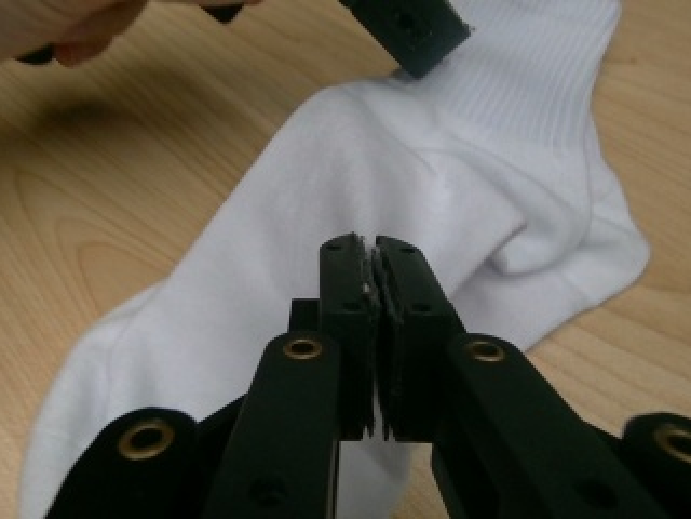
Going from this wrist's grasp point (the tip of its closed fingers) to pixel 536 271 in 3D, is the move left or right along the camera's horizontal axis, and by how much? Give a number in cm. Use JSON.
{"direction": "right", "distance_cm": 5.6}

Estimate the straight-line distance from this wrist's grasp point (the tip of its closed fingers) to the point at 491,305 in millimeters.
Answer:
47

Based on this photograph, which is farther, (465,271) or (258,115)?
(258,115)

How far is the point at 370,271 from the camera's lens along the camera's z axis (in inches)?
4.02

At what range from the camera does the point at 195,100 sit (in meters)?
0.191

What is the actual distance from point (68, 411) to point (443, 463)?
9.9 centimetres

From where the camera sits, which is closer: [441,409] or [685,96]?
[441,409]

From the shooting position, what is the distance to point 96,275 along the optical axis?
14.6 centimetres

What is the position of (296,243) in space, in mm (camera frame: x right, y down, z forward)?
(-14, -5, 132)

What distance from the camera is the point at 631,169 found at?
179 millimetres

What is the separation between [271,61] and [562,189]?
0.132 m

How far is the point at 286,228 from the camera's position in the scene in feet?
0.440

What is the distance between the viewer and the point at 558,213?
0.155 metres

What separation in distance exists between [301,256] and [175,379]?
0.046 metres

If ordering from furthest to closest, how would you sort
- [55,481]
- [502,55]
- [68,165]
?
[502,55] > [68,165] > [55,481]

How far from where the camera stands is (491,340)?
7.5cm

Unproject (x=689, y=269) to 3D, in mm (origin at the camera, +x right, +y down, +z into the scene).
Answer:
(112, 3, 156)

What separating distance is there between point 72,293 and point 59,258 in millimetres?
15

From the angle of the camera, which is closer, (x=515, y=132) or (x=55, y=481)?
(x=55, y=481)

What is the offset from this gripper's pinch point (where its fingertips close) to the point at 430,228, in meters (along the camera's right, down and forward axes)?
(0.020, -0.016, 0.025)

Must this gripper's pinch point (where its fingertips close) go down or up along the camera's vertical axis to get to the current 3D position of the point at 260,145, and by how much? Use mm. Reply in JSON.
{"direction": "up", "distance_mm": 50}

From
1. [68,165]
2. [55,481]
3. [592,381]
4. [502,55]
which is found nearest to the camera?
[55,481]

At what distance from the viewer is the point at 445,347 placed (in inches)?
2.92

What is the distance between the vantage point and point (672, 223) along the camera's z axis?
166 mm

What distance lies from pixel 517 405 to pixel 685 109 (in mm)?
199

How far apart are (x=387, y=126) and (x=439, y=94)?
0.030 metres

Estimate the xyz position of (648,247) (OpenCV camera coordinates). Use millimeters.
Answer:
(102, -4, 160)
